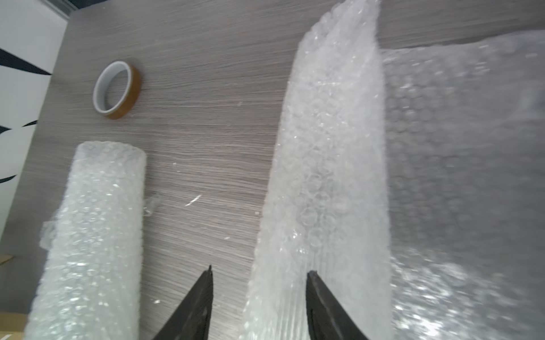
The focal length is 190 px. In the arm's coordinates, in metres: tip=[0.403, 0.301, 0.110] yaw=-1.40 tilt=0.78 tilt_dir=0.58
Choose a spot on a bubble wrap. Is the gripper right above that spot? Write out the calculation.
Bubble wrap: at (86, 305)
Going straight down, the gripper lands at: (300, 253)
Gap right in the picture ≈ -0.180 m
Gap up in the picture ≈ -0.044 m
Picture right, in the arm's axes = (cos(yaw), sin(yaw)) = (cos(-1.40), sin(-1.40)) = (0.170, -0.985)
Picture up, in the arm's axes = (-sin(yaw), cos(yaw)) = (0.985, 0.170)
Move = gap right · picture right + gap up · picture up = -0.180 · (0.170, -0.985) + (-0.044) · (0.985, 0.170) = (-0.074, 0.170) m
Target = tip + move = (0.403, 0.301) + (-0.074, 0.170) = (0.329, 0.471) m
Length of the move = √((-0.074)² + 0.170²) = 0.185 m
Lined up (within 0.02 m)? 0.185 ≥ 0.02, so no
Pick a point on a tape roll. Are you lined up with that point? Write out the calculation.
Tape roll: at (118, 66)
Going straight down, the gripper lands at: (300, 253)
Gap right in the picture ≈ -0.288 m
Gap up in the picture ≈ 0.258 m
Picture right, in the arm's axes = (cos(yaw), sin(yaw)) = (cos(-1.40), sin(-1.40)) = (0.170, -0.985)
Picture up, in the arm's axes = (-sin(yaw), cos(yaw)) = (0.985, 0.170)
Move = gap right · picture right + gap up · picture up = -0.288 · (0.170, -0.985) + 0.258 · (0.985, 0.170) = (0.205, 0.328) m
Target = tip + move = (0.403, 0.301) + (0.205, 0.328) = (0.608, 0.629) m
Length of the move = √(0.205² + 0.328²) = 0.387 m
Lined up (within 0.02 m)? 0.387 ≥ 0.02, so no
